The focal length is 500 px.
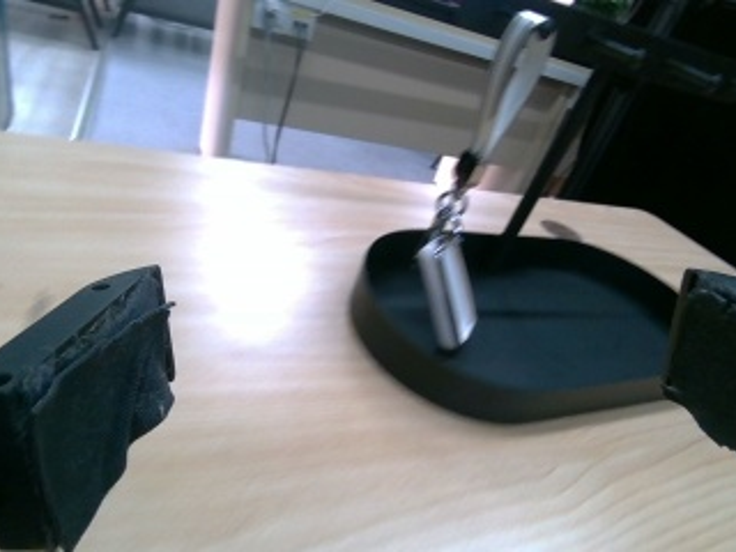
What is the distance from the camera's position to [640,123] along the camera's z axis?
1.508m

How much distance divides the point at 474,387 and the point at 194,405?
0.442ft

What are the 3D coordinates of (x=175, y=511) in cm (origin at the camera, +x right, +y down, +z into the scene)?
(-7.0, 8.6, 18.1)

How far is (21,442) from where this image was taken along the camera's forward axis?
0.183 ft

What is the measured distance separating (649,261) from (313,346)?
449 millimetres

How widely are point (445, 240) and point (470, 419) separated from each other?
0.333ft

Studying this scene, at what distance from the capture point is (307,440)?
0.224m

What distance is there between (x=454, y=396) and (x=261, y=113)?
1.422m

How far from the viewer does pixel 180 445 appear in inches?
8.02

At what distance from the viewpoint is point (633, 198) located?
154.5 centimetres

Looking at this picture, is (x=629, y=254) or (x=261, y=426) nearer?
(x=261, y=426)

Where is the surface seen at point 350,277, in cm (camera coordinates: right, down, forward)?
(-1.2, 0.1, 34.7)

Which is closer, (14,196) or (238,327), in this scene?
(238,327)

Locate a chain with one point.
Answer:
(447, 290)

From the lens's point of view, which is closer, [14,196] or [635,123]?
[14,196]

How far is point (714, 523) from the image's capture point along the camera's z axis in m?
0.255

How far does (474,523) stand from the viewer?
0.214 m

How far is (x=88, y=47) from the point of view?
2.686 meters
